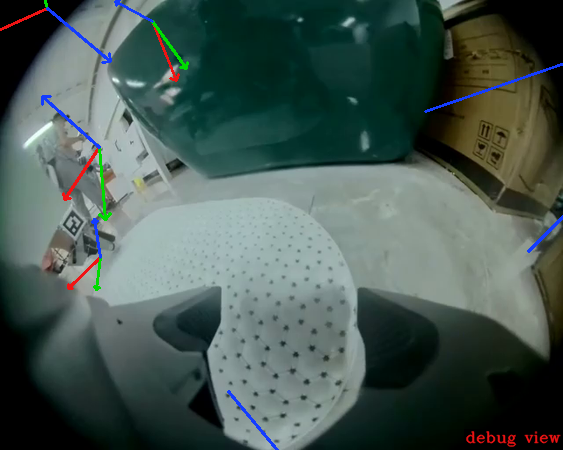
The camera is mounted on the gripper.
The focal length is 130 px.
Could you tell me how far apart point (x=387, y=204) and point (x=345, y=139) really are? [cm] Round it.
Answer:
17 cm
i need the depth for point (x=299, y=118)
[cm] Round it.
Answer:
23 cm
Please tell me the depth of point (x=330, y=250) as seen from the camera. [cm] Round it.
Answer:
14 cm
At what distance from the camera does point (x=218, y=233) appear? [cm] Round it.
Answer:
20 cm
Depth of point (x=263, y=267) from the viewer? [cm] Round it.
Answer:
15 cm
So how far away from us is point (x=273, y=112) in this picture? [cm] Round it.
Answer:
22 cm
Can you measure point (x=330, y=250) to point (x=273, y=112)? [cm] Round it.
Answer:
28 cm
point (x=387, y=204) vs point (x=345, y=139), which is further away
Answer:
Point (x=345, y=139)
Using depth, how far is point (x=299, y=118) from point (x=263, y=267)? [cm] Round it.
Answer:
28 cm
